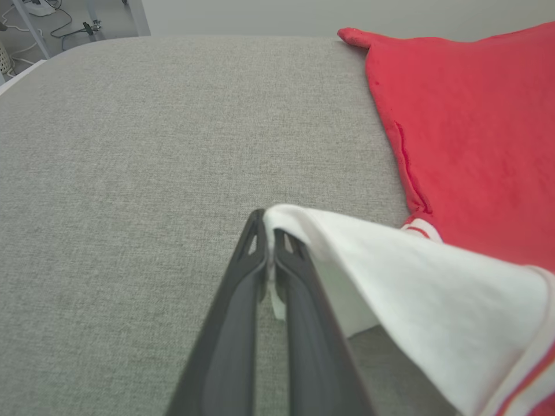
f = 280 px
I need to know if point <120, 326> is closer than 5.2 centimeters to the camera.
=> nope
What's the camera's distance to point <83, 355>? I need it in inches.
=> 4.8 inches
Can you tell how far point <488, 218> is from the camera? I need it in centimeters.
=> 16.3 centimeters
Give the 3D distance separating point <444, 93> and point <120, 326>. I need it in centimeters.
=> 28.2 centimeters
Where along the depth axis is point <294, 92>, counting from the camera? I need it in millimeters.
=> 235 millimeters
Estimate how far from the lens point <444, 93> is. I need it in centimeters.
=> 23.6 centimeters
